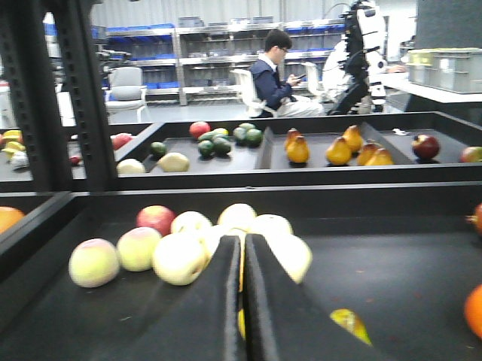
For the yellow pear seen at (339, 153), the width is 7.4 centimeters.
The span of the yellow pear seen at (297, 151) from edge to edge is 7.2 centimeters.
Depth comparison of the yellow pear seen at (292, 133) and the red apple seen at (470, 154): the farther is the yellow pear.
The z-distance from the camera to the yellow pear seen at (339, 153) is 114.9 centimeters.
